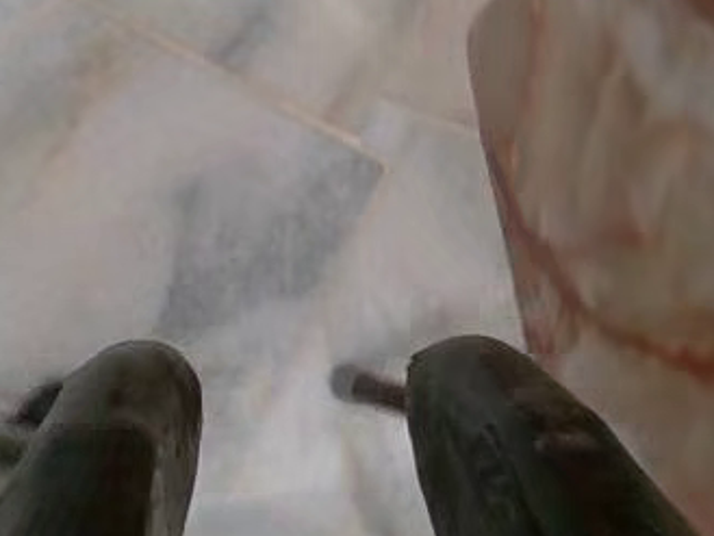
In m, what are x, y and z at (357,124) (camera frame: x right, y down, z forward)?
(-0.002, -0.106, 0.659)

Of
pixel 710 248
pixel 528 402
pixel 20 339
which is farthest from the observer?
pixel 20 339

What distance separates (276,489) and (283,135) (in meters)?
0.269

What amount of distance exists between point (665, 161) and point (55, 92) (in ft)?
1.471

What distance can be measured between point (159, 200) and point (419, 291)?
20.9 centimetres

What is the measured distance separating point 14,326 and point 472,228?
35.0cm

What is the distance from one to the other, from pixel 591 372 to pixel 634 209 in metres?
0.084

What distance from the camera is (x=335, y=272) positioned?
66.3cm

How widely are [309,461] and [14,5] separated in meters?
0.395

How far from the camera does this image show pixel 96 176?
0.614 meters

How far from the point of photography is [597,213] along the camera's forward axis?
0.334 meters

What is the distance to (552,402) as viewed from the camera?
0.085 m

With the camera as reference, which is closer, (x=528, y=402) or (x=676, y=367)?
(x=528, y=402)

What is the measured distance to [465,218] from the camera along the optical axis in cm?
68.4

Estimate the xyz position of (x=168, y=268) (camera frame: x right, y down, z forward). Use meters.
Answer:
(-0.139, 0.000, 0.631)

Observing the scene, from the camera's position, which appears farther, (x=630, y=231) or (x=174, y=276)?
(x=174, y=276)

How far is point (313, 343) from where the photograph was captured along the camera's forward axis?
0.663 metres

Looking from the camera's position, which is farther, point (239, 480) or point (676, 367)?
point (239, 480)

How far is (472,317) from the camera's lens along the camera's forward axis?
691 millimetres

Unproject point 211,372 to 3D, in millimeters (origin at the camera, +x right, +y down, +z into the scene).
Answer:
(-110, 79, 645)

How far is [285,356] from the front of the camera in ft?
2.160

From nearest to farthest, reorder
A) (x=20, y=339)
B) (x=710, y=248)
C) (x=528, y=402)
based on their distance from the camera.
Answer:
(x=528, y=402) → (x=710, y=248) → (x=20, y=339)

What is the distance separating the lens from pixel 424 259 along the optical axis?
679 mm
